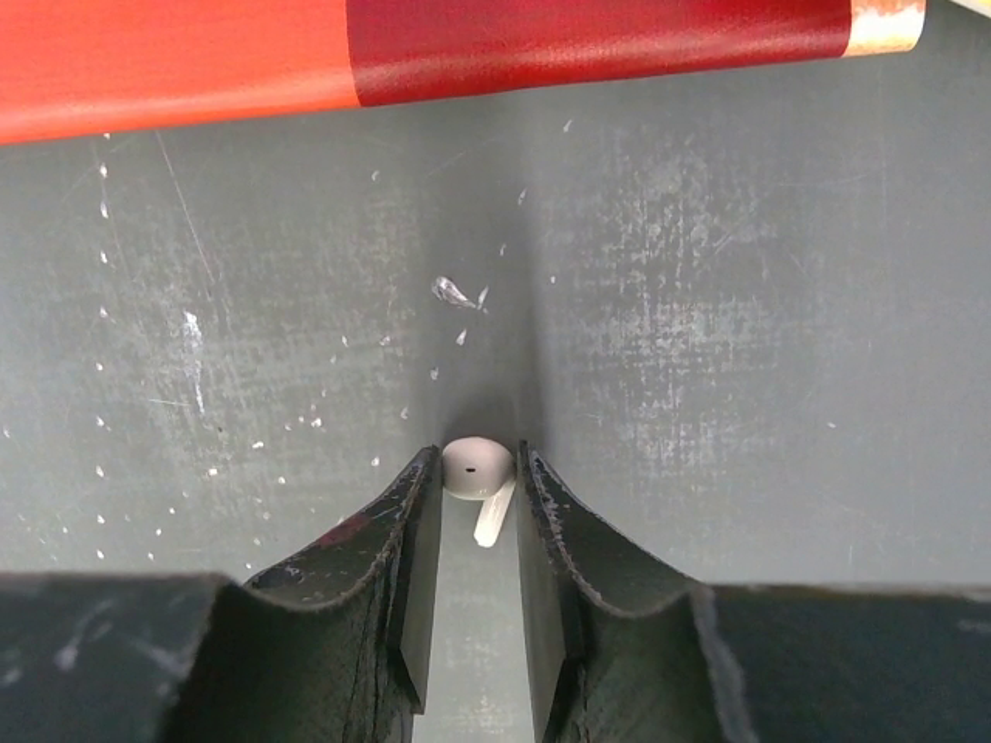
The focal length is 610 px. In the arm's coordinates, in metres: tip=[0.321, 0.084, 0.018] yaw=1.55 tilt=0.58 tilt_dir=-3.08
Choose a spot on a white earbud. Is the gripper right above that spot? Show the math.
White earbud: at (480, 472)
Going straight down, the gripper lands at: (480, 458)
Error right in the image ≈ 0.001 m
Error up in the image ≈ -0.003 m
Image right, in the arm's axes = (cos(yaw), sin(yaw)) = (cos(1.55), sin(1.55)) = (0.021, 1.000)
Image up, in the arm's axes = (-sin(yaw), cos(yaw)) = (-1.000, 0.021)
Move = error right × image right + error up × image up = 0.001 × (0.021, 1.000) + (-0.003) × (-1.000, 0.021) = (0.003, 0.001) m
New position = tip + move = (0.321, 0.084) + (0.003, 0.001) = (0.324, 0.085) m
Distance to move = √(0.003² + 0.001²) = 0.003 m
Lined up (within 0.02 m)? 0.003 < 0.02, so yes
